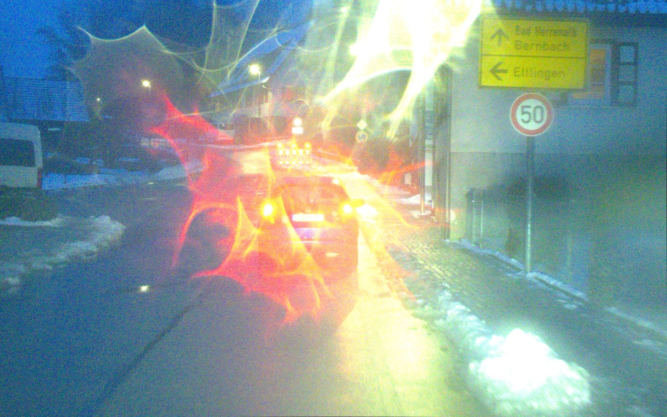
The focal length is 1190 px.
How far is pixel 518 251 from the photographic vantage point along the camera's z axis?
18735 mm

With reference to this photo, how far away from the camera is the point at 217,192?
1897 centimetres

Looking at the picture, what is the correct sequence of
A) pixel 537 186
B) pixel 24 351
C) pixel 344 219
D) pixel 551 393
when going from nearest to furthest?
pixel 551 393, pixel 24 351, pixel 537 186, pixel 344 219

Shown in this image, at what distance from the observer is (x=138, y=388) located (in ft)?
28.7

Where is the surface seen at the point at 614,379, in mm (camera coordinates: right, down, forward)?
(2002, 1231, 8433)

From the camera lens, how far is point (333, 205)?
1883 cm

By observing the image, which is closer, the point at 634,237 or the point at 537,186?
the point at 634,237

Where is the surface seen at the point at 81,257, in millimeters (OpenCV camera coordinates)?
(-4491, 951, 21360)

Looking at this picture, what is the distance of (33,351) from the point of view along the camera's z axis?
34.2 ft

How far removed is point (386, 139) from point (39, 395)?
168 ft

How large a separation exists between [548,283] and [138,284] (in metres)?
5.69

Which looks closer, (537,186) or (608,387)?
(608,387)

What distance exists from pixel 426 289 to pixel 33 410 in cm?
848

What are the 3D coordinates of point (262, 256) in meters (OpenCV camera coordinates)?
(-1.09, 0.83, 18.90)

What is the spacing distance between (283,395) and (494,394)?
1485mm

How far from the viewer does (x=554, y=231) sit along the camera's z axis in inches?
635

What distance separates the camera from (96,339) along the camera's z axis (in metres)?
11.3

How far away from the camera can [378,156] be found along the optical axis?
6159cm

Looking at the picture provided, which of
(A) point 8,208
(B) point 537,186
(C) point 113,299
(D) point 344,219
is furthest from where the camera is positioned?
(A) point 8,208

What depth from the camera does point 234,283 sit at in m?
17.3

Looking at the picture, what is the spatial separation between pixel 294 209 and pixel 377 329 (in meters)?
7.08

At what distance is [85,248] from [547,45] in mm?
10177

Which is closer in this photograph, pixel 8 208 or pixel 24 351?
pixel 24 351
